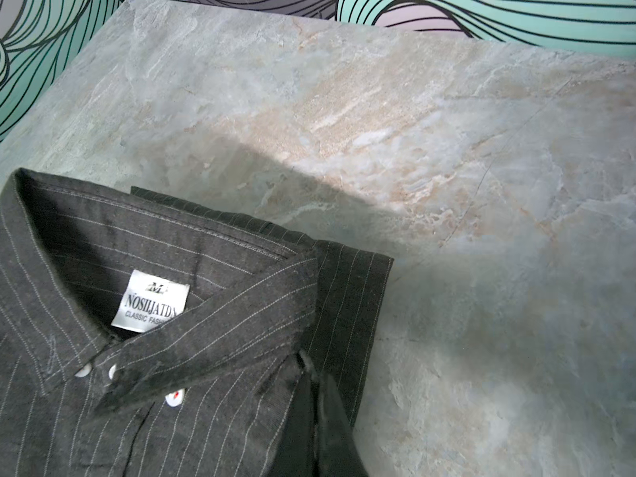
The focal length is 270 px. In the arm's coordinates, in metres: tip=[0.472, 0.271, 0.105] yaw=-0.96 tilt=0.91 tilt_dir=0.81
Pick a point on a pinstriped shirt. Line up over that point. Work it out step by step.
Pinstriped shirt: at (24, 285)
Spot straight below the gripper: (344, 375)
Gap right in the picture ≈ -0.188 m
Gap up in the picture ≈ 0.049 m
Picture right, in the arm's axes = (cos(yaw), sin(yaw)) = (cos(-0.96), sin(-0.96)) = (0.574, -0.819)
Picture up, in the arm's axes = (-sin(yaw), cos(yaw)) = (0.819, 0.574)
Move = gap right * picture right + gap up * picture up = -0.188 * (0.574, -0.819) + 0.049 * (0.819, 0.574) = (-0.068, 0.182) m
Target = tip + move = (0.472, 0.271) + (-0.068, 0.182) = (0.404, 0.453) m
Length of the move = sqrt((-0.068)^2 + 0.182^2) = 0.194 m
Lined up before the move (within 0.02 m)? 0.194 >= 0.02, so no
